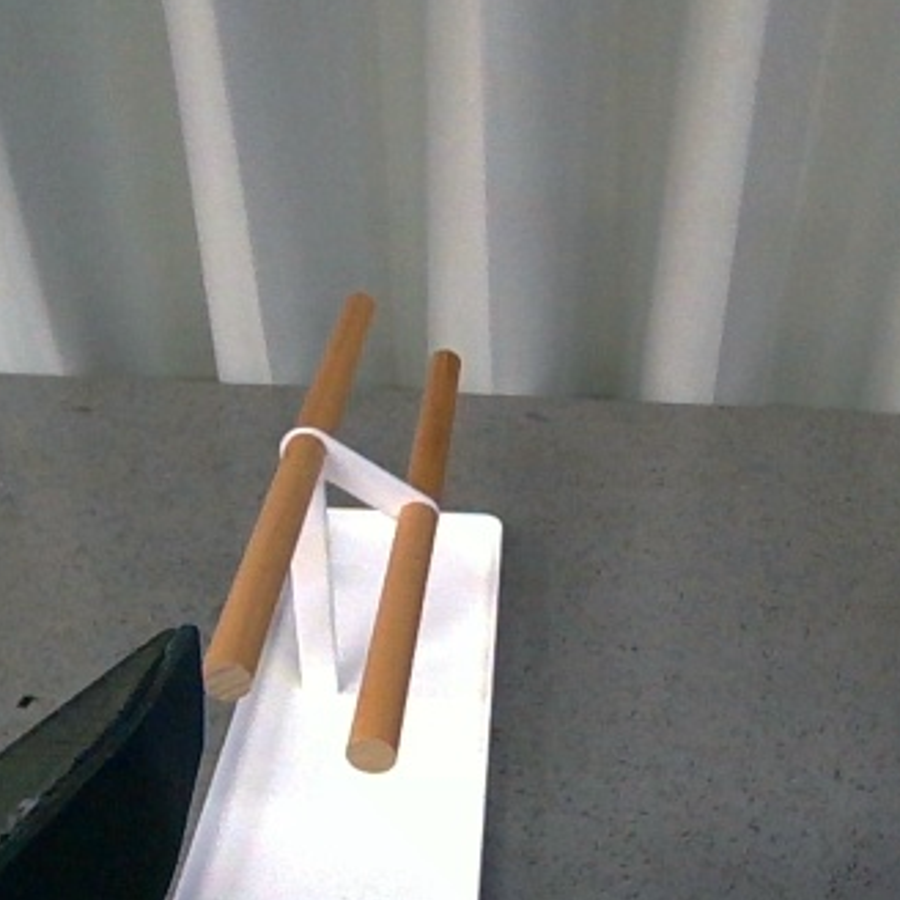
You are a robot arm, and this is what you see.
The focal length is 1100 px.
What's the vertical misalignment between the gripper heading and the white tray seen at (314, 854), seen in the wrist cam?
down 27.2 cm
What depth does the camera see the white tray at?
41.3 cm
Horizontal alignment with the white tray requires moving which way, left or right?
left
